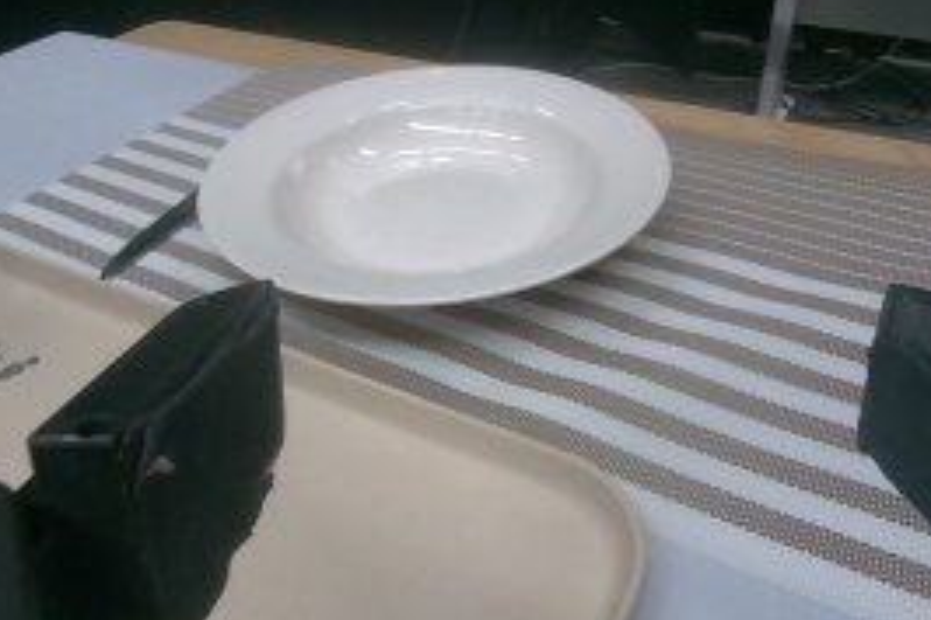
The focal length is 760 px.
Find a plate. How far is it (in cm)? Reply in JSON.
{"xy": [432, 187], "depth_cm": 38.7}
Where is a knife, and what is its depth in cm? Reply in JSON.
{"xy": [180, 215], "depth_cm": 38.4}
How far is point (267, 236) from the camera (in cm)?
32.1
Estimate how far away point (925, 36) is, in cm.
149.4
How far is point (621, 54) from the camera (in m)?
2.142
